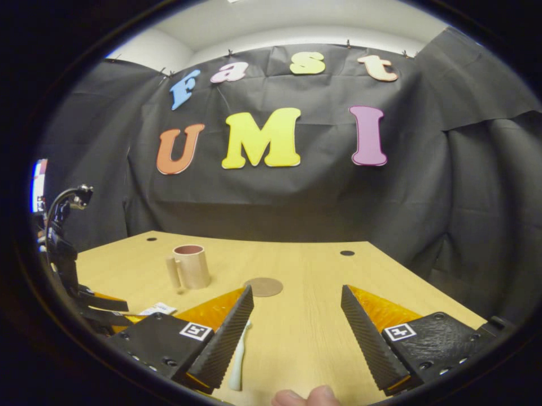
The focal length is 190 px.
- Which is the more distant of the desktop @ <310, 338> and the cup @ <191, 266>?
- the cup
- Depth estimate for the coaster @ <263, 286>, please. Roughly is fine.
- 382 mm
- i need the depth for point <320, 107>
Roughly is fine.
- 708 mm
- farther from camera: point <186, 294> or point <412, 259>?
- point <412, 259>
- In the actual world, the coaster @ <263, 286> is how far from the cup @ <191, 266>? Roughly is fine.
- 174 mm
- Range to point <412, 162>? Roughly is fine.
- 585 mm
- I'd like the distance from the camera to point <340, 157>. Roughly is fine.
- 666 mm
